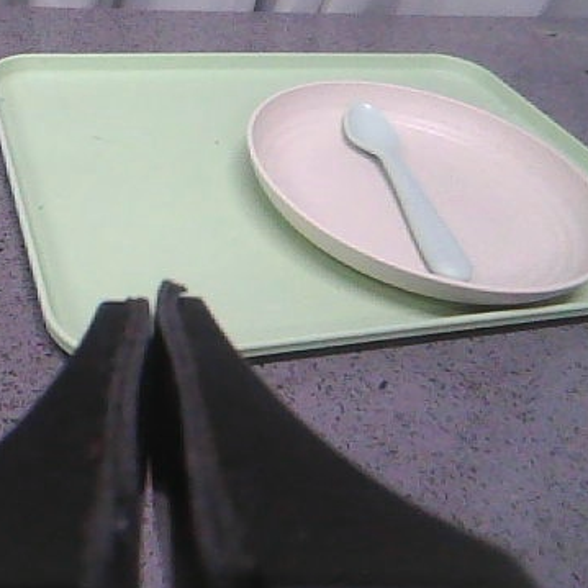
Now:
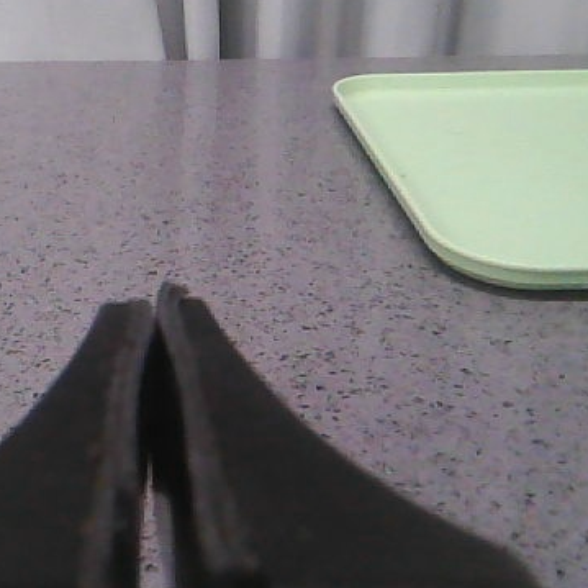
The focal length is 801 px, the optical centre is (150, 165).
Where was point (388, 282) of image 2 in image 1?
[3, 370]
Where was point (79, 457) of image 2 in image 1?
on the gripper
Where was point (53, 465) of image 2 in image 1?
on the gripper
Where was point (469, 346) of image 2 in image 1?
hidden
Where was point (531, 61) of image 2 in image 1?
[185, 22]
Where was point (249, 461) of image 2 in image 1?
on the gripper
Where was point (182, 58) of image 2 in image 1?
out of view
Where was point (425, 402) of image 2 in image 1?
hidden
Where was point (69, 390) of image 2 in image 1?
on the gripper
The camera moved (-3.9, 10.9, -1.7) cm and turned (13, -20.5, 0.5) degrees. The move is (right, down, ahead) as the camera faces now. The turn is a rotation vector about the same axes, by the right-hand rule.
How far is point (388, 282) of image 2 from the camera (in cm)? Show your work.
In image 1: (3, 370)
Lens distortion: small
Corrected for the turn = (3, 370) rotated by (-13, 20.5, -0.5) degrees = (297, 581)
Disparity in y = 581 - 282 = 299 px
Pixels from centre = 581 - 165 = 416 px
Depth = (focal length * move down - pixels from centre * move ahead) / disparity = (801 * 10.9 - 416 * (-1.7)) / 299 = (8730.9 - (-707.2)) / 299 = 9438.1 / 299 = 31.6 cm
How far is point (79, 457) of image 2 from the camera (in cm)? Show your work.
In image 1: it moves with the camera, so can't triangulate
Estimated depth ≈ 7.4 cm
